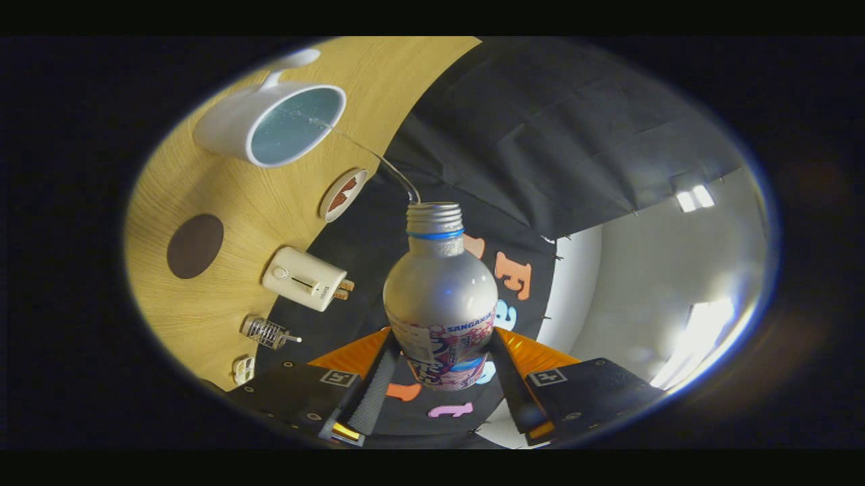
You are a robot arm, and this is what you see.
width (the bottle near column 440, row 294) - 59 mm
